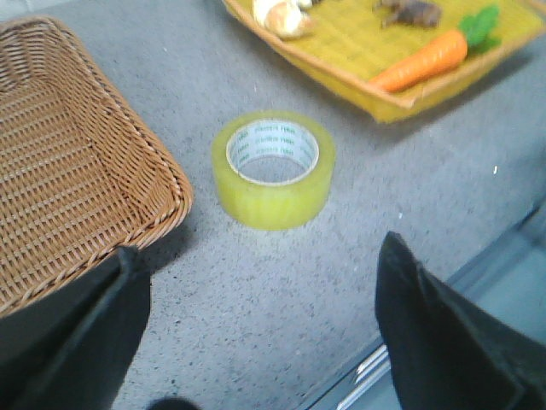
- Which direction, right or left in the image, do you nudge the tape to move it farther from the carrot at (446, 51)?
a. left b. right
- a
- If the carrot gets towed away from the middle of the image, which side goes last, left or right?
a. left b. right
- a
